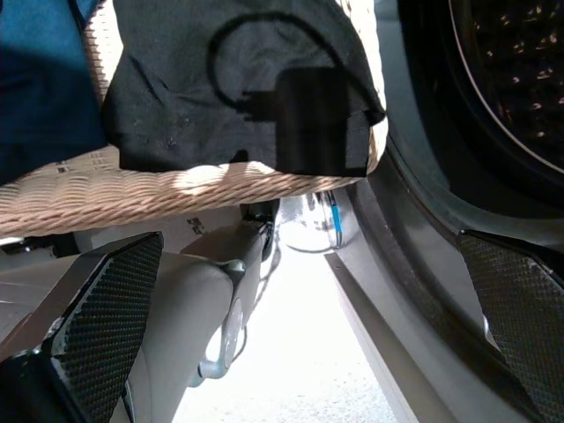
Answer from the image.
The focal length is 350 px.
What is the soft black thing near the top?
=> A piece of black clothing
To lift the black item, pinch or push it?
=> Pinch
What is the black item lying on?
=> A woven wicker basket
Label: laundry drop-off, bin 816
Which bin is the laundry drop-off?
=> The laundry drop-off is bin 816.
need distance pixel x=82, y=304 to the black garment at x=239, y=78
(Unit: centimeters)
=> 18.2 cm
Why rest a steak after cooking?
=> To help it keep its juices
